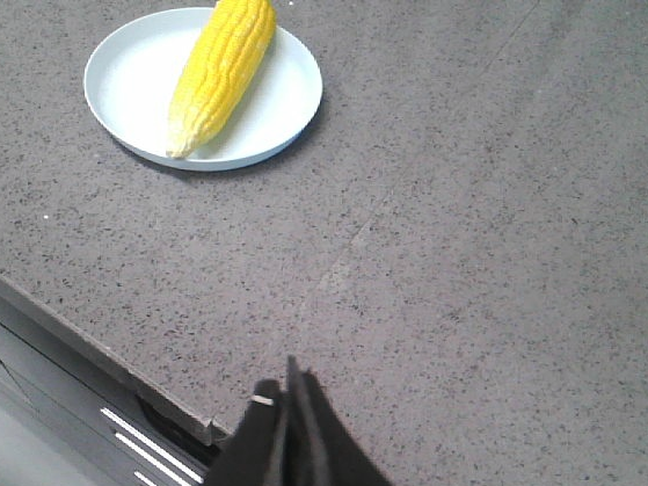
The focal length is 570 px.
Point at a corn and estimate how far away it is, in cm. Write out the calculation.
Pixel: (238, 34)
Endpoints: (188, 63), (245, 91)
Span in pixels = sqrt((245 - 188)^2 + (91 - 63)^2) = 64 px
True span: about 4.6 cm
Distance = focal length * true span / span in pixels = 570 * 4.6 / 64 = 41.0 cm
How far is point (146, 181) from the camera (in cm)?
41.1
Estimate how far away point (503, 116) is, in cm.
48.2
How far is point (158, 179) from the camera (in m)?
0.414
